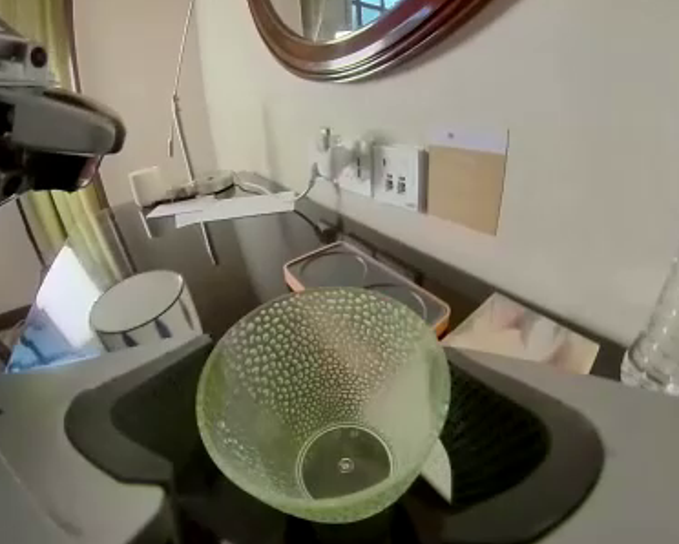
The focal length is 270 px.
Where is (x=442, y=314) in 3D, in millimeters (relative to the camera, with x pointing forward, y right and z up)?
(258, 96, -42)

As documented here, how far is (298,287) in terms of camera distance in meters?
0.32

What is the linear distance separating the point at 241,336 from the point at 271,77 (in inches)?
26.79

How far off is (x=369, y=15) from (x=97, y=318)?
44.4 cm

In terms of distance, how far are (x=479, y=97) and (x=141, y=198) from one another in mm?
785

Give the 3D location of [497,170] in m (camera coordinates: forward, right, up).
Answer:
(0.260, 0.172, 0.101)

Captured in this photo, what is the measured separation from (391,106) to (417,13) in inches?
5.12

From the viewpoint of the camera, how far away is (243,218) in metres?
0.53

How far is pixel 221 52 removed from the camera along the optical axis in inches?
29.71

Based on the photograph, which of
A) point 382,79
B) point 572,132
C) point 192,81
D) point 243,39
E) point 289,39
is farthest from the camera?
point 192,81

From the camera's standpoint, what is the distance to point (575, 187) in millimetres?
204

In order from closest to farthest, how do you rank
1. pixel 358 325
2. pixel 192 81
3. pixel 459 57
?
pixel 358 325 < pixel 459 57 < pixel 192 81

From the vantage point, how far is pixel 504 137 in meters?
0.24

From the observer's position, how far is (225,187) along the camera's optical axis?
703mm

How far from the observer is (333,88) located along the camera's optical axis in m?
0.40

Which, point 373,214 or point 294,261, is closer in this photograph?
point 294,261

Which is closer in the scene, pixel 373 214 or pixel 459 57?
pixel 459 57

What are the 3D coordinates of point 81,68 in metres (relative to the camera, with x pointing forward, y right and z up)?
(0.699, -1.156, 0.823)

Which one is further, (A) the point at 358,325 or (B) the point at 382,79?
(B) the point at 382,79

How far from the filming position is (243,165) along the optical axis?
0.93 metres

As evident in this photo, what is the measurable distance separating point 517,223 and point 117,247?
64.8cm

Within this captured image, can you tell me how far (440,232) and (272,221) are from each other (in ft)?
1.00

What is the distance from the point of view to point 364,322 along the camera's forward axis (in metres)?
0.12
